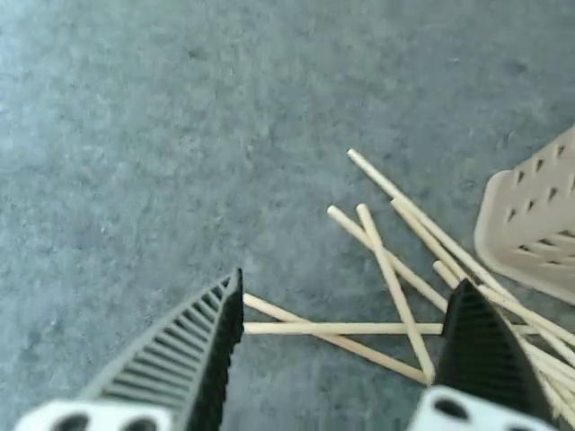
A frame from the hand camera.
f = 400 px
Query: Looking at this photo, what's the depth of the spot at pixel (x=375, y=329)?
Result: 8.3 inches
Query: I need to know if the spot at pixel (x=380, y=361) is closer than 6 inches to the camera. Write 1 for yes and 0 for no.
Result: 0
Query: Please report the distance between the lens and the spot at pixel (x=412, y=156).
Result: 9.6 inches
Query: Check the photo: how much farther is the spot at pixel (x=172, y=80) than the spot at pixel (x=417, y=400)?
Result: 1.8 inches
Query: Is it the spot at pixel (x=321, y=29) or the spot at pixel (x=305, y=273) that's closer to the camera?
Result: The spot at pixel (x=305, y=273)
